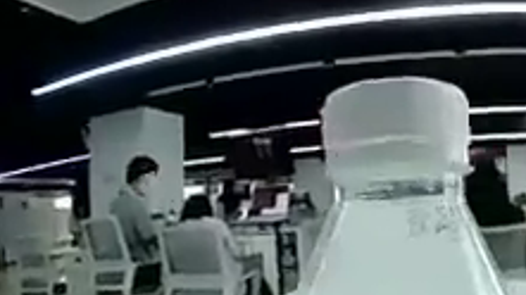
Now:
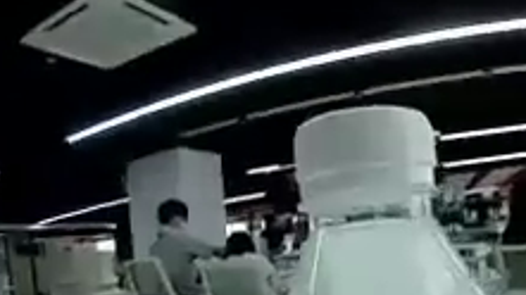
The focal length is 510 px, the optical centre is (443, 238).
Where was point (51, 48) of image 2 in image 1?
out of view
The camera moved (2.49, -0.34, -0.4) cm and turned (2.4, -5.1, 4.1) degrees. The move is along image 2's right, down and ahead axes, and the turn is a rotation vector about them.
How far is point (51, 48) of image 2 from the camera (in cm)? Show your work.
Same point in image 1: out of view, so can't triangulate
Depth by eye ~ 311.6 cm
